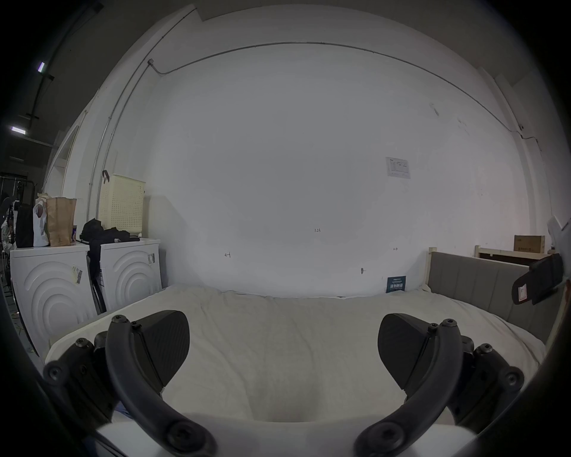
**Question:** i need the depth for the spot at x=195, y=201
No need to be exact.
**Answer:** Around 122 centimeters

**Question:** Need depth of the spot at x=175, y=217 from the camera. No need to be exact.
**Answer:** Around 124 centimeters

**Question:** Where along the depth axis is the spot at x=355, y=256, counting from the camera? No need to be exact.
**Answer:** Around 112 centimeters

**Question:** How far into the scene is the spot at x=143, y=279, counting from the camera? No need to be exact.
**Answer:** Around 91 centimeters

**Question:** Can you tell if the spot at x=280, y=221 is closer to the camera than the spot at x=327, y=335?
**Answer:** Nope

